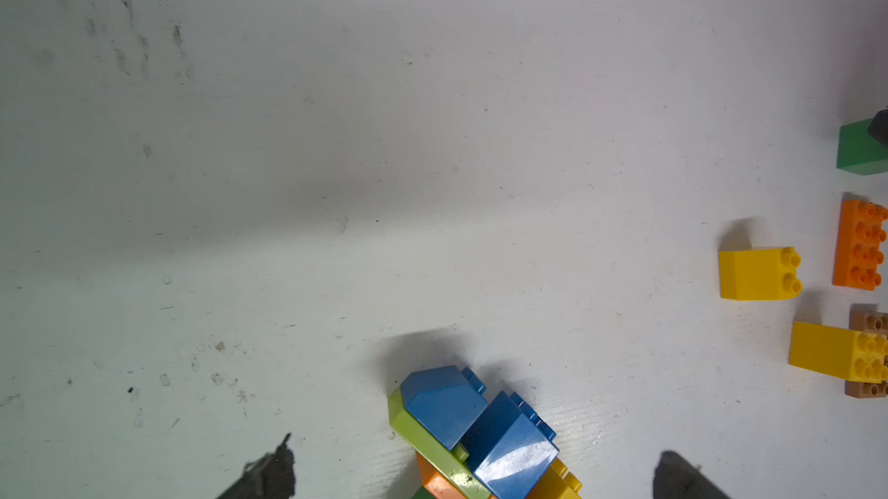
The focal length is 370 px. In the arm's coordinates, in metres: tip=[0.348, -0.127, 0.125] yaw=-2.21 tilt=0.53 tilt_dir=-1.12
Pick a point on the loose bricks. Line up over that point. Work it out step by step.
Loose bricks: at (861, 245)
Going straight down, the gripper lands at: (417, 358)
Gap right in the image ≈ 0.341 m
Gap up in the image ≈ 0.063 m
Image right, in the arm's axes = (cos(yaw), sin(yaw)) = (cos(-2.21), sin(-2.21)) = (-0.597, -0.803)
Image up, in the arm's axes = (-sin(yaw), cos(yaw)) = (0.803, -0.597)
Move = gap right × image right + gap up × image up = 0.341 × (-0.597, -0.803) + 0.063 × (0.803, -0.597) = (-0.153, -0.311) m
New position = tip + move = (0.348, -0.127) + (-0.153, -0.311) = (0.195, -0.438) m
Length of the move = √((-0.153)² + (-0.311)²) = 0.347 m
Lined up before the move (within 0.02 m)? 0.347 ≥ 0.02, so no
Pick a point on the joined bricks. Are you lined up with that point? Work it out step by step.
Joined bricks: at (482, 470)
Going straight down, the gripper lands at: (417, 358)
Gap right in the image ≈ 0.029 m
Gap up in the image ≈ -0.047 m
Image right, in the arm's axes = (cos(yaw), sin(yaw)) = (cos(-2.21), sin(-2.21)) = (-0.597, -0.803)
Image up, in the arm's axes = (-sin(yaw), cos(yaw)) = (0.803, -0.597)
Move = gap right × image right + gap up × image up = 0.029 × (-0.597, -0.803) + (-0.047) × (0.803, -0.597) = (-0.055, 0.005) m
New position = tip + move = (0.348, -0.127) + (-0.055, 0.005) = (0.293, -0.122) m
Length of the move = √((-0.055)² + 0.005²) = 0.055 m
Lined up (within 0.02 m)? 0.055 ≥ 0.02, so no
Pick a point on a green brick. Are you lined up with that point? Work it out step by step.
Green brick: at (859, 152)
Going straight down, the gripper lands at: (417, 358)
Gap right in the image ≈ 0.330 m
Gap up in the image ≈ 0.127 m
Image right, in the arm's axes = (cos(yaw), sin(yaw)) = (cos(-2.21), sin(-2.21)) = (-0.597, -0.803)
Image up, in the arm's axes = (-sin(yaw), cos(yaw)) = (0.803, -0.597)
Move = gap right × image right + gap up × image up = 0.330 × (-0.597, -0.803) + 0.127 × (0.803, -0.597) = (-0.095, -0.341) m
New position = tip + move = (0.348, -0.127) + (-0.095, -0.341) = (0.253, -0.468) m
Length of the move = √((-0.095)² + (-0.341)²) = 0.354 m
Lined up (within 0.02 m)? 0.354 ≥ 0.02, so no
